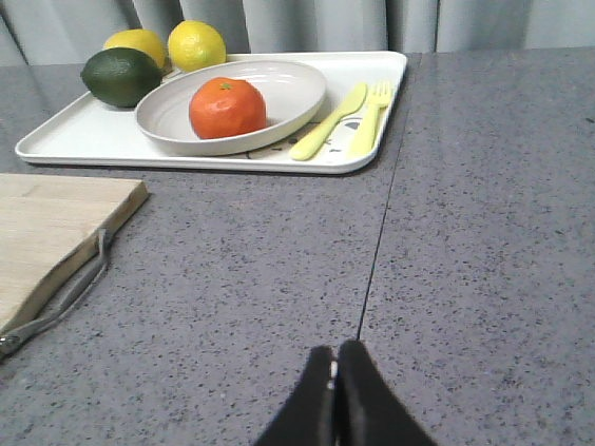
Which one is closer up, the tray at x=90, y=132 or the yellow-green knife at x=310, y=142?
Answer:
the yellow-green knife
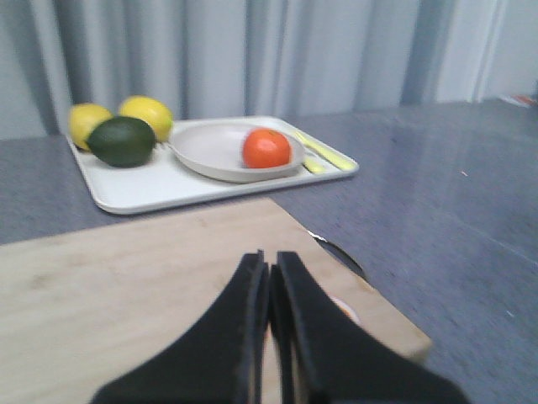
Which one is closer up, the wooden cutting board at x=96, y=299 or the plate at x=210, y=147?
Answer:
the wooden cutting board
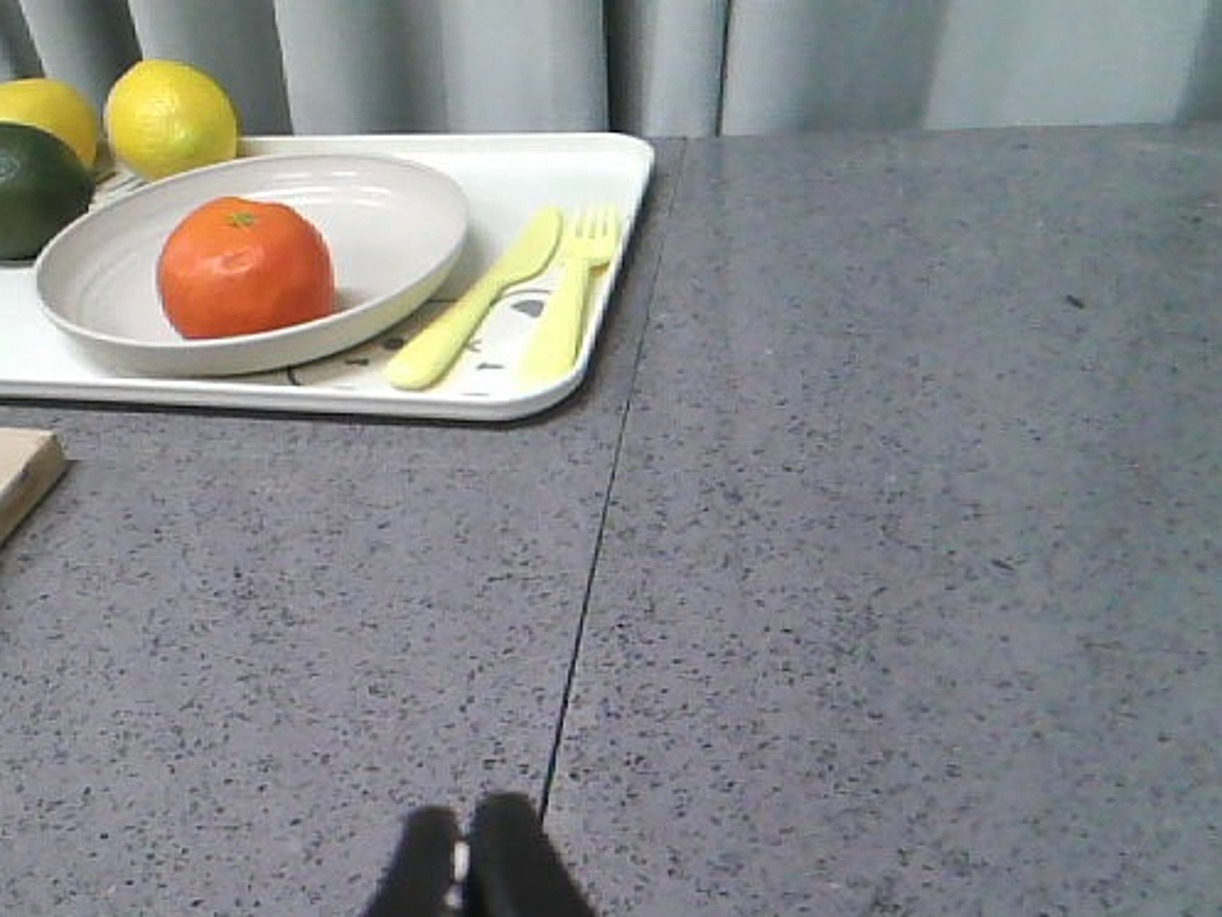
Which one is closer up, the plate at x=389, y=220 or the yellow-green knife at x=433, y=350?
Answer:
the yellow-green knife
